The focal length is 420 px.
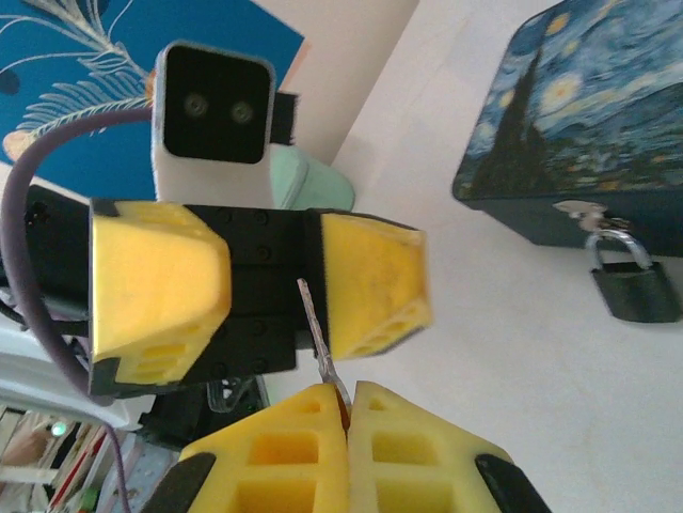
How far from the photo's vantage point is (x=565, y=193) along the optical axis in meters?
0.189

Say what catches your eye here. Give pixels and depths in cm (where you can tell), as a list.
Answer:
- padlock (635, 290): 19.3 cm
- key (318, 342)

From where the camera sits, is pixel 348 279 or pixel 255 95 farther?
pixel 255 95

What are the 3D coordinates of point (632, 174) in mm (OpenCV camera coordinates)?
(115, -32, 163)

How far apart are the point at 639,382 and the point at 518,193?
0.349 feet

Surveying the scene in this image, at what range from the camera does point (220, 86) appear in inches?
6.37

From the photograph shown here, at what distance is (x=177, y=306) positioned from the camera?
0.088 m

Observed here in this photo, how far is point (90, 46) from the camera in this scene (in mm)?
635

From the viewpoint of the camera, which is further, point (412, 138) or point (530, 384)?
point (412, 138)

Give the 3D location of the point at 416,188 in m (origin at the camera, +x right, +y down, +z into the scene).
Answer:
(0.083, -0.073, 0.450)

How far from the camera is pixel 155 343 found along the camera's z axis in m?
0.096

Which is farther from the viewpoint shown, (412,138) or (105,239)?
(412,138)

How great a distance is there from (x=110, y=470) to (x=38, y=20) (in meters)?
0.845

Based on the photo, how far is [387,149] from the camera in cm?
55.5

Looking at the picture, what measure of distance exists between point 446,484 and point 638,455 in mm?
184

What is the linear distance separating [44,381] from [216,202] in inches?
13.76

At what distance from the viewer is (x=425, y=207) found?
1.379 feet

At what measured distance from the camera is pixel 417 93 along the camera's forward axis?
1.794 ft
